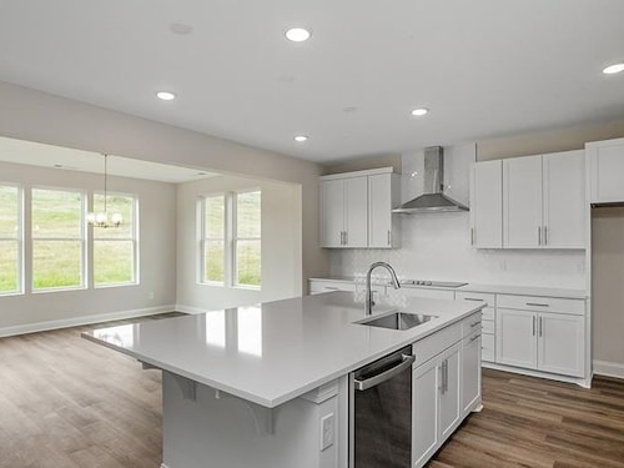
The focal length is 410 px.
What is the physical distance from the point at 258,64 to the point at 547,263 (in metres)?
3.80

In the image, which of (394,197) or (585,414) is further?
(394,197)

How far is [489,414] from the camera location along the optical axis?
330cm

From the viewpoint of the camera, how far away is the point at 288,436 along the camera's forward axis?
5.52ft

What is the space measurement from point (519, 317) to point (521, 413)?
120 centimetres

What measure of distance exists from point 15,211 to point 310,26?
6.25 m

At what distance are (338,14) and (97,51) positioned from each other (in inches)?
61.6

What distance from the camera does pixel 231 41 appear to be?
8.12ft

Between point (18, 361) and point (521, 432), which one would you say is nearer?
point (521, 432)

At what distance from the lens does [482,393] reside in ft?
12.4

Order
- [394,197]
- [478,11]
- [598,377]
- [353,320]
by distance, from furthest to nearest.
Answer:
[394,197] > [598,377] > [353,320] > [478,11]

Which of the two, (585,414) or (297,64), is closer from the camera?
(297,64)

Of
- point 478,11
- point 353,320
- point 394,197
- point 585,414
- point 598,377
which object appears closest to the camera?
point 478,11

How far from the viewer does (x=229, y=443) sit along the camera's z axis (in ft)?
6.32

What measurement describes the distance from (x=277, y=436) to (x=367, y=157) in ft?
15.8

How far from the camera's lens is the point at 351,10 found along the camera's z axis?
2147 mm

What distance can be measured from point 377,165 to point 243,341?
4.41 m

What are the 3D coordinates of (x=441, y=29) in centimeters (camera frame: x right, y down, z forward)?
(73, -116, 235)

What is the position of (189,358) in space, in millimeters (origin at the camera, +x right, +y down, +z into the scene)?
(-539, 546, 1782)

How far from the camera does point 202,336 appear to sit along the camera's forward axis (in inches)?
86.0

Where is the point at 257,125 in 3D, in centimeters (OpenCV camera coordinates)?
(-57, -114, 428)

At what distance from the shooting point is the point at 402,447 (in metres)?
2.12

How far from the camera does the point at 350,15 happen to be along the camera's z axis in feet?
7.20
